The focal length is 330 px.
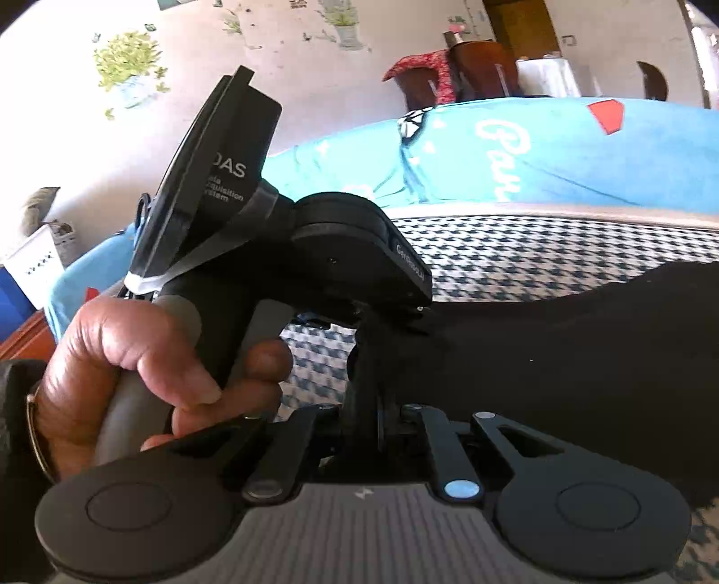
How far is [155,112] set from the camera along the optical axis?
1.078m

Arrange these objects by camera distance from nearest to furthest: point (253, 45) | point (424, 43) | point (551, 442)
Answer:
point (551, 442)
point (253, 45)
point (424, 43)

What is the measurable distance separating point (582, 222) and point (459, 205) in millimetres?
204

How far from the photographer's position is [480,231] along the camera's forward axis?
41.6cm

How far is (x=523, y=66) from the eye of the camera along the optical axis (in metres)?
1.351

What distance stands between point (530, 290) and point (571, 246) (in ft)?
0.331

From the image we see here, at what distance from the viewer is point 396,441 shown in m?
0.086

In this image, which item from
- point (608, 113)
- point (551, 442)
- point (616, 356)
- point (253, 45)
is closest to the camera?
point (551, 442)

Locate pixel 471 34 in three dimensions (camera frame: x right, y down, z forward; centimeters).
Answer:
(96.2, -243.4, 208.3)

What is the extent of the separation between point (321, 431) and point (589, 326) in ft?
0.777

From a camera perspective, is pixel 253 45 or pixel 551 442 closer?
pixel 551 442

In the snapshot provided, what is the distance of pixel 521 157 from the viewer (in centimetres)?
43.3

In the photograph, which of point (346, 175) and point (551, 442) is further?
point (346, 175)

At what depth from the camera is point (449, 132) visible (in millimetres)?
487

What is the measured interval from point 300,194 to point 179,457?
0.731 meters

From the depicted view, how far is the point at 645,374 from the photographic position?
167mm

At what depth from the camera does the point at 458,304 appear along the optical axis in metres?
0.301

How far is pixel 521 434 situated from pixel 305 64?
195.1 cm

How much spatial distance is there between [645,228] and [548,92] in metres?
1.676

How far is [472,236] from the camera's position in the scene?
0.408 metres

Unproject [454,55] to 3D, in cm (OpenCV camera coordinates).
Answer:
(44.2, -122.0, 121.3)

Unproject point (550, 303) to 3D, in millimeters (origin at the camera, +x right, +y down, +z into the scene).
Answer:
(163, -6, 258)

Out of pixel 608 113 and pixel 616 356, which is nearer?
pixel 616 356
